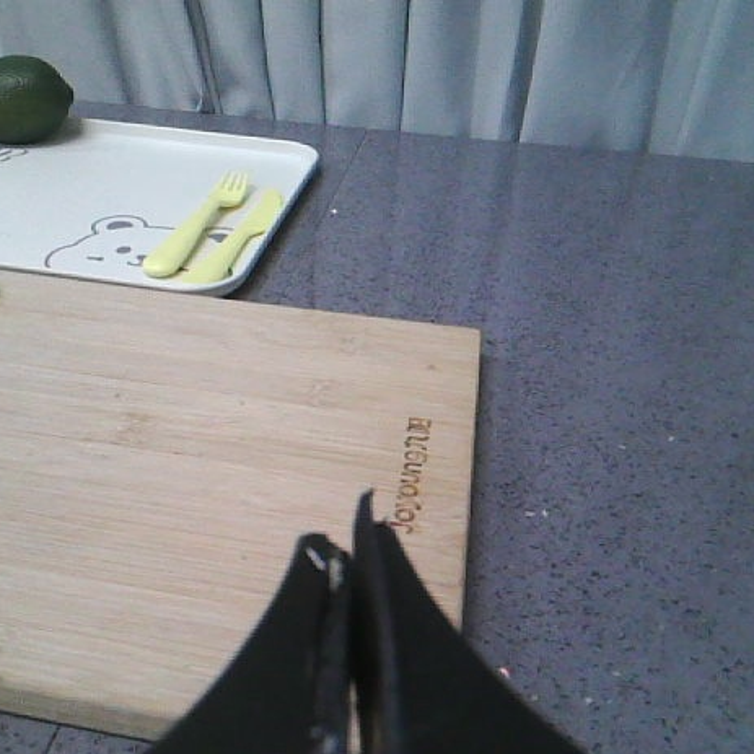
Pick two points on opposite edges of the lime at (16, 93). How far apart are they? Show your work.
True size ~ 6.5 cm
Edges: (16, 56), (16, 142)
Size in the image = 142 - 56 = 86 px
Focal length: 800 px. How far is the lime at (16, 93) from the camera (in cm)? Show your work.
Distance = focal length * true size / size in the image = 800 * 6.5 / 86 = 60.5 cm
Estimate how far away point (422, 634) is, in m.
0.084
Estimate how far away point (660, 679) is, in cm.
26.6
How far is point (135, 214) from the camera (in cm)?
55.4
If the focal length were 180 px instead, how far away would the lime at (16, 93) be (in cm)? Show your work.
Distance = focal length * true size / size in the image = 180 * 6.5 / 86 = 13.6 cm
